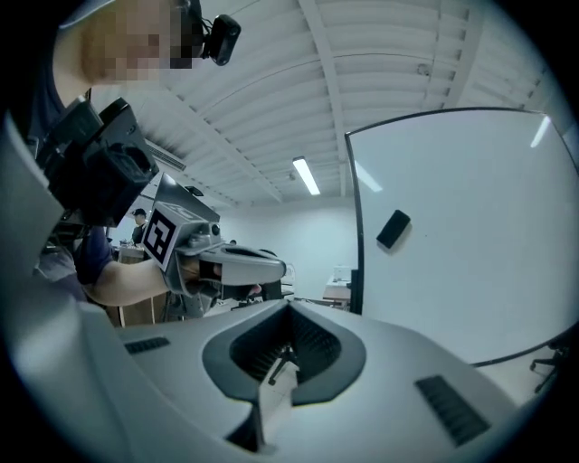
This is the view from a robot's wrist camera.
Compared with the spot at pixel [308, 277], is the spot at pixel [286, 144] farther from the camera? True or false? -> False.
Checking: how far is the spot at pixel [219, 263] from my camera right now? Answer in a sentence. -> The spot at pixel [219, 263] lies at roughly 0.15 metres from the camera.
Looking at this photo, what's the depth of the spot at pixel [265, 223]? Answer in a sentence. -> The distance from the camera to the spot at pixel [265, 223] is 3.94 metres.
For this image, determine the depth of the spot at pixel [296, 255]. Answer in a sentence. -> Relative to the camera, the spot at pixel [296, 255] sits at a depth of 3.40 metres.
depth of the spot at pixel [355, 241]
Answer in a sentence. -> The distance between the camera and the spot at pixel [355, 241] comes out to 2.96 metres.
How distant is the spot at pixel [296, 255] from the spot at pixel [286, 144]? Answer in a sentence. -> The distance of the spot at pixel [286, 144] from the spot at pixel [296, 255] is about 2.48 metres.
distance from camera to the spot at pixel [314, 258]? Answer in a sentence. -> The spot at pixel [314, 258] is at a depth of 3.23 metres.
